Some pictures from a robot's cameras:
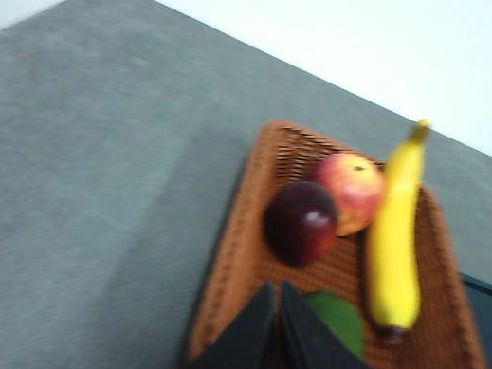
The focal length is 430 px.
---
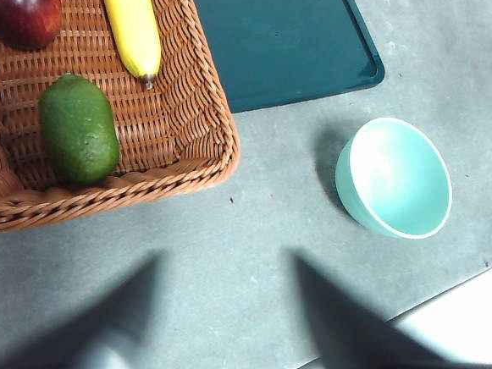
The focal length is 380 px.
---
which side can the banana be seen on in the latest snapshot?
Left.
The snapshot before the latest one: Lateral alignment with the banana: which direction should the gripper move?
Right.
